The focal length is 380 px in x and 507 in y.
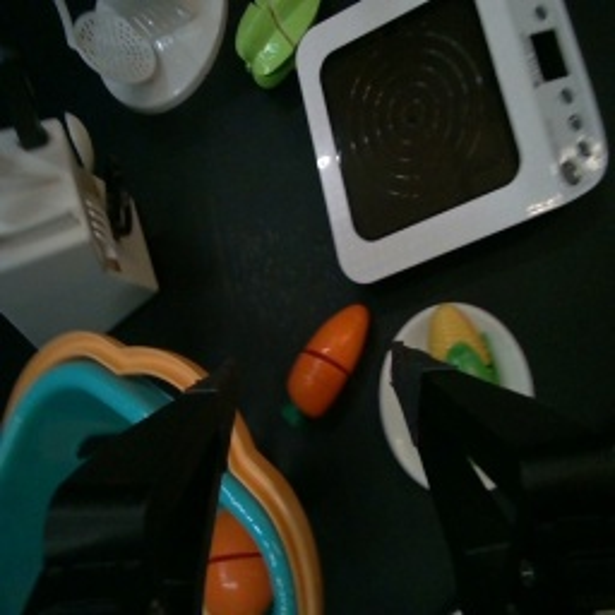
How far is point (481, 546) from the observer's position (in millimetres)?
101

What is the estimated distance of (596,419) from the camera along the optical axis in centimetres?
24.3

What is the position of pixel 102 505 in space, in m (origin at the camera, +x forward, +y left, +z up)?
(0.070, 0.039, -0.028)

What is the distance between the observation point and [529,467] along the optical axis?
72 mm

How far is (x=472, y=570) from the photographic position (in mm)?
99

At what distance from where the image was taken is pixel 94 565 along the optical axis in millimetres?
69

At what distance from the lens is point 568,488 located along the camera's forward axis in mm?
72

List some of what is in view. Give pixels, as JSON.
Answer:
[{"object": "carrot", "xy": [327, 359]}]

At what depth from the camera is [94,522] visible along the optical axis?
0.07m

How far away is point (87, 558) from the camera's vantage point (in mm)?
69
